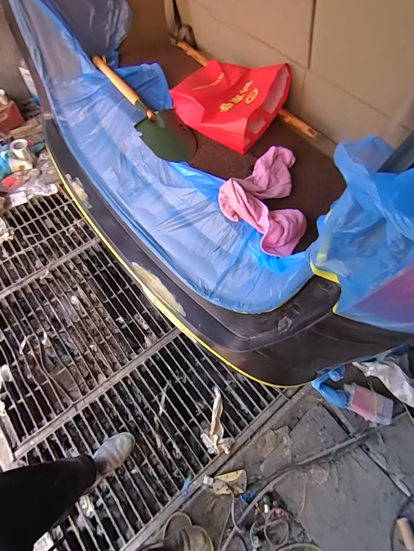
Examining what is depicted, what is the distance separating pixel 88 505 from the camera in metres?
1.104

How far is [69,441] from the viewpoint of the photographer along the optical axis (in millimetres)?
1214

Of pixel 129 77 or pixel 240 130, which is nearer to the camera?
pixel 240 130

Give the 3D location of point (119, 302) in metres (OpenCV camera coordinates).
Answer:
(-0.476, 0.146, 1.510)

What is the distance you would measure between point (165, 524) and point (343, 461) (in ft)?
2.551

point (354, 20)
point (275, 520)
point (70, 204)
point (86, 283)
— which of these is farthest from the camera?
point (70, 204)

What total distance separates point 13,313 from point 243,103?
1.510m

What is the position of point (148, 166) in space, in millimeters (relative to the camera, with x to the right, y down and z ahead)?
(-205, -382, 971)

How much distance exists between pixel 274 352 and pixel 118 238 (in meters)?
0.684

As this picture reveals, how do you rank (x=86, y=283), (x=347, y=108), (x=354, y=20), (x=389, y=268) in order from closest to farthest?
(x=389, y=268), (x=354, y=20), (x=347, y=108), (x=86, y=283)

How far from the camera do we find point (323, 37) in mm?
786

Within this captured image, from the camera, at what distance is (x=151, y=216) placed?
96.0 cm

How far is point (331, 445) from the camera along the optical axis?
4.053 feet

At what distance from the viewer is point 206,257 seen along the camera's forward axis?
34.45 inches

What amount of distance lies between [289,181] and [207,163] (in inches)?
10.64

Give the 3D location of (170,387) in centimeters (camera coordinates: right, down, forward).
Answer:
(-16.9, 52.4, 130.1)

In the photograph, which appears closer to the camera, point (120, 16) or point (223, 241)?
point (223, 241)

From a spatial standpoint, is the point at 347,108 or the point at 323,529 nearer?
the point at 347,108

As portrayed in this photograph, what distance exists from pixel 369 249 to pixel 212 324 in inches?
22.15

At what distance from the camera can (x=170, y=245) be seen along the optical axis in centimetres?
91.3

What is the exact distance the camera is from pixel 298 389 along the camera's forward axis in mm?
1299

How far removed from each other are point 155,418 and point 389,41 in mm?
1528

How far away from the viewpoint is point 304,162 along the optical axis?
0.957m
